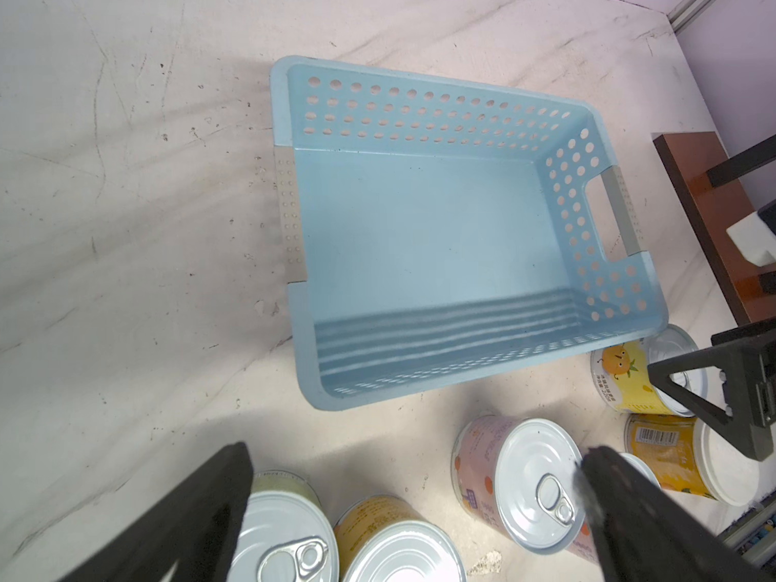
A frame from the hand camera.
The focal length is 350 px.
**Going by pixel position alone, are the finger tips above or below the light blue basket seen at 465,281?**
below

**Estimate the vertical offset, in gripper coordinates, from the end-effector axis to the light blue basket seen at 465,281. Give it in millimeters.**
67 millimeters down

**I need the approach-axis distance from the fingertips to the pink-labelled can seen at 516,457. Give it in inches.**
roughly 3.5 inches

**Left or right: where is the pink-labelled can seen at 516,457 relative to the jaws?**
right

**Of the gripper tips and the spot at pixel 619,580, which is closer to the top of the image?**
the gripper tips

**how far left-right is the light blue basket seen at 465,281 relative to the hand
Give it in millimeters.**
42 millimeters to the right

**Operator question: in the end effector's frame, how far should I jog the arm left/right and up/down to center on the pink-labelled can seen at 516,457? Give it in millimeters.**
64 millimeters to the right and 119 millimeters down

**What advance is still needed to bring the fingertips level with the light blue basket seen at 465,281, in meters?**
roughly 0.221 meters

